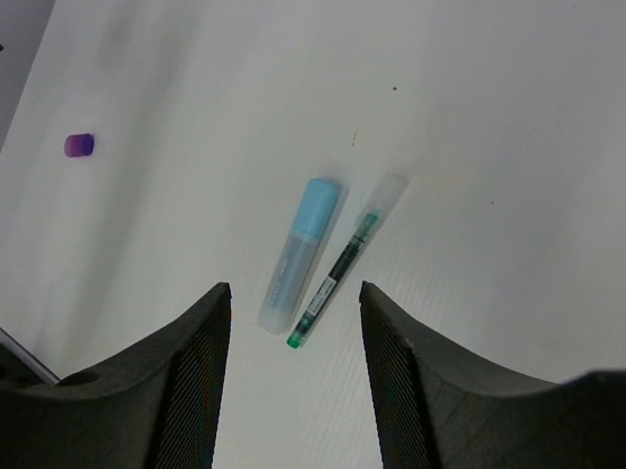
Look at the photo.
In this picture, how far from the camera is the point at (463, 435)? 5.8cm
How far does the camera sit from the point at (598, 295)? 24.1cm
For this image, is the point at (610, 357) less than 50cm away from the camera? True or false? True
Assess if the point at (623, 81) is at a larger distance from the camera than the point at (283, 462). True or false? False
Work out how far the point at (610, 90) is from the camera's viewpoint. 25.6cm
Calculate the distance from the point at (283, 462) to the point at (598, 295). 22.7cm
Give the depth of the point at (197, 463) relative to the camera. 9.9cm
